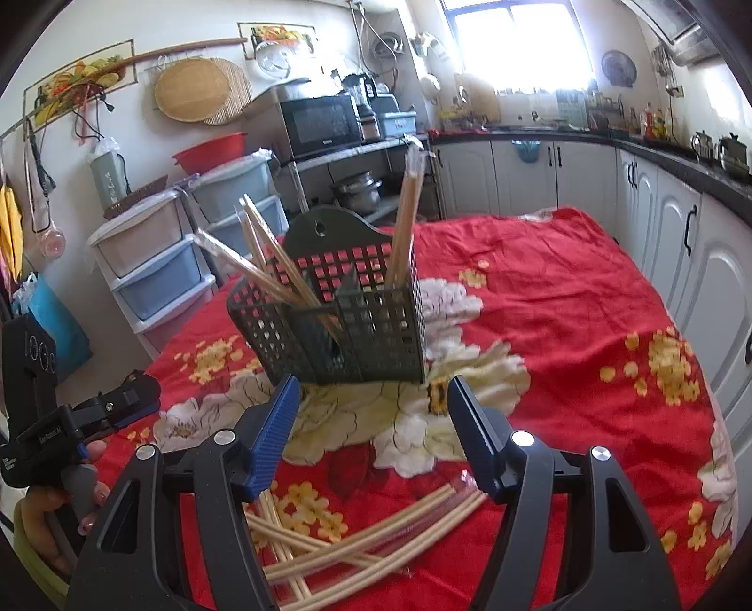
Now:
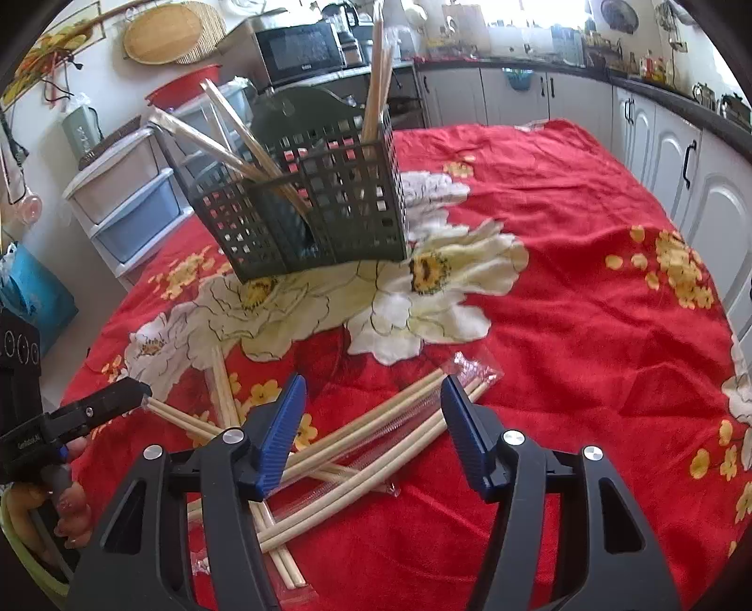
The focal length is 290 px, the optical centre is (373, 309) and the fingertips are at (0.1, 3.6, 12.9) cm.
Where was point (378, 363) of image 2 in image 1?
[399, 476]
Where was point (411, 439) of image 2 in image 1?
[425, 535]
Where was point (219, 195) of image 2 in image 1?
[256, 311]
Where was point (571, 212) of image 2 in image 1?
[573, 325]
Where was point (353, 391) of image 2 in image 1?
[378, 497]
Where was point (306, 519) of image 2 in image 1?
[338, 593]
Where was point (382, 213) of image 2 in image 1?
[404, 332]
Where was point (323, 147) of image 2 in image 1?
[355, 284]
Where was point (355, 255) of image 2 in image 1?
[379, 375]
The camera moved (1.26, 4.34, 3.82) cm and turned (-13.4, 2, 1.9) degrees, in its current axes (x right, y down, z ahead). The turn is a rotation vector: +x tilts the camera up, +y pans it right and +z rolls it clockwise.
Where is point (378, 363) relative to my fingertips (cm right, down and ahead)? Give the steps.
Same point in image 1: (399, 476)
Lens distortion: too large to triangulate
Depth ≈ 17.5 cm
Right of the camera = (x − centre x) × depth / focal length = (378 − 373) × 17.5 / 290 = 0.3 cm
Down from the camera = (y − centre y) × depth / focal length = (363 − 309) × 17.5 / 290 = 3.3 cm
Offset = (right, down, depth) − fingertips = (0.3, 3.3, 17.5) − (0.1, 3.6, 12.9) = (0.2, -0.3, 4.6) cm
If I closed now, would that point be between the fingertips? no
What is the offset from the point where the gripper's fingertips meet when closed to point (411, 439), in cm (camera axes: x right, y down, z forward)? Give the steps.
Same point in image 1: (425, 535)
Lens distortion: too large to triangulate
Depth ≈ 13.2 cm
Right of the camera ≈ 1.9 cm
Down from the camera ≈ 6.4 cm
Offset = (right, down, depth) − fingertips = (1.9, 6.4, 13.2) − (0.1, 3.6, 12.9) = (1.8, 2.8, 0.3) cm
If I closed now, would that point be between the fingertips? no
